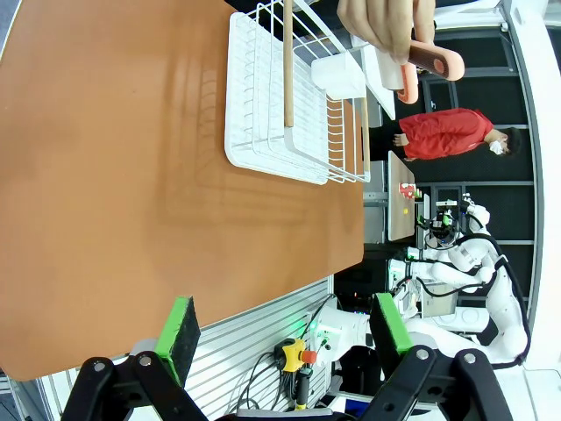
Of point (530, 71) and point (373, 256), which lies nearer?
point (373, 256)

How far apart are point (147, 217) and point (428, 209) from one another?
466.4 cm

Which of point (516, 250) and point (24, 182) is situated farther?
point (516, 250)

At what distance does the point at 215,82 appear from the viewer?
0.505 m

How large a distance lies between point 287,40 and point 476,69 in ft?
16.853

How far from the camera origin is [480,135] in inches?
82.33

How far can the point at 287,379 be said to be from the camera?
867mm

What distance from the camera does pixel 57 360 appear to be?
268mm

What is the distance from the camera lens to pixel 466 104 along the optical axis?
4170 mm

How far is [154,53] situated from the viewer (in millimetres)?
391

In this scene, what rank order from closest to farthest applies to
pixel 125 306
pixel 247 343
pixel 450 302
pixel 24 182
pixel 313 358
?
pixel 24 182
pixel 125 306
pixel 247 343
pixel 313 358
pixel 450 302

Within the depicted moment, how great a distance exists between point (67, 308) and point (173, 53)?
0.383 meters

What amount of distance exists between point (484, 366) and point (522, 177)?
4964 mm

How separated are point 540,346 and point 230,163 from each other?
15.698 ft

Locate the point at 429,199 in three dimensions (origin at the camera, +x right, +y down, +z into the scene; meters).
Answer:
(2.316, -0.244, 4.538)

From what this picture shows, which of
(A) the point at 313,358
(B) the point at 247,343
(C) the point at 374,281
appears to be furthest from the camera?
(C) the point at 374,281

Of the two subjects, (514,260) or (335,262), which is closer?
(335,262)

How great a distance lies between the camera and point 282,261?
27.04 inches

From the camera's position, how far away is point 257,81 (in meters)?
0.600

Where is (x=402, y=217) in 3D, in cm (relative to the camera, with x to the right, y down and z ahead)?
(93.4, 2.0, 229.7)

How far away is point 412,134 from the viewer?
231.3 cm

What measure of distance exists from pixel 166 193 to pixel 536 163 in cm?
474.1

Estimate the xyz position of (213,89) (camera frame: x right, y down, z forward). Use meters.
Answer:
(-0.113, -0.214, 0.502)
